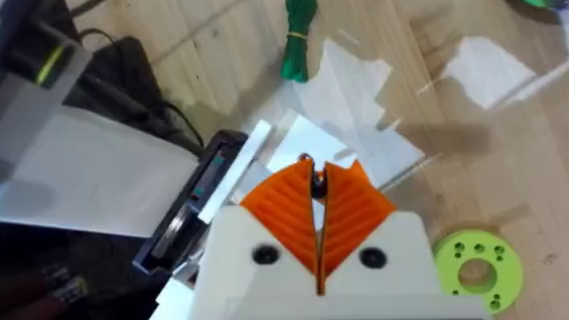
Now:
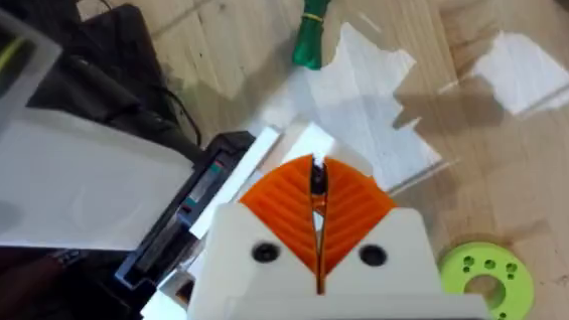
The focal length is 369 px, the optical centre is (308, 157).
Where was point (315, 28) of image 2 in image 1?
[300, 45]
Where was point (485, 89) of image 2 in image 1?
[457, 88]
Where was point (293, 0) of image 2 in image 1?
[278, 23]
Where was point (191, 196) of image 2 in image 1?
[198, 187]
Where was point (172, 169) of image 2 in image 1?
[180, 161]
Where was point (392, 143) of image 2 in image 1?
[378, 143]
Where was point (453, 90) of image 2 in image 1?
[429, 91]
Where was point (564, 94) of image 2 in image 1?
[528, 87]
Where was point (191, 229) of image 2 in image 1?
[200, 216]
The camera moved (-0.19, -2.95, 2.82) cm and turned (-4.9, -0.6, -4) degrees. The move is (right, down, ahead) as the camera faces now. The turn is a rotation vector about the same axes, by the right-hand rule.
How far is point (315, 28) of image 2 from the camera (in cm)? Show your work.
Match in image 1: (300, 45)
Lens distortion: small
Without the rotation = (300, 45) rotated by (4.9, 0.6, 4) degrees = (313, 9)
Shift in y = 9 - 28 = -19 px
Pixels from centre = 9 - 157 = -148 px
Depth = (focal length · move down - pixels from centre · move ahead) / shift = (369 · (-2.95) - (-148) · 2.82) / (-19) = (-1088.55 - (-417.36)) / (-19) = -671.19 / (-19) = 35.3 cm
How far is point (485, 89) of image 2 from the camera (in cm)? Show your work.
Match in image 1: (457, 88)
Lens distortion: small
Without the rotation = (457, 88) rotated by (4.9, 0.6, 4) degrees = (470, 65)
Shift in y = 65 - 89 = -24 px
Pixels from centre = 65 - 157 = -92 px
Depth = (focal length · move down - pixels from centre · move ahead) / shift = (369 · (-2.95) - (-92) · 2.82) / (-24) = (-1088.55 - (-259.44)) / (-24) = -829.11 / (-24) = 34.5 cm
